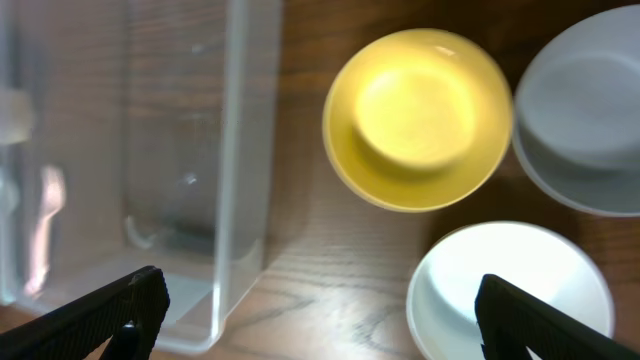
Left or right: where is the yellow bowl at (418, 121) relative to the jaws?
right
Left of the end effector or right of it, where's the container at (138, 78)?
left
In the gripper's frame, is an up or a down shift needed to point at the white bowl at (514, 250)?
down
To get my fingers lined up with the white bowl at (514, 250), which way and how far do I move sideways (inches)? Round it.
right 6 inches
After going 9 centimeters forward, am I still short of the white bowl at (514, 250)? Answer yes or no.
yes
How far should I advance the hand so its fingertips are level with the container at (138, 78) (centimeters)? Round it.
about 25 centimeters
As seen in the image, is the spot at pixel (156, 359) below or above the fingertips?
below
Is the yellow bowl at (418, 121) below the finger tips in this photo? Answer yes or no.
no
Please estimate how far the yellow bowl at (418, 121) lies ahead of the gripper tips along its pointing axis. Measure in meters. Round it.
about 0.18 meters
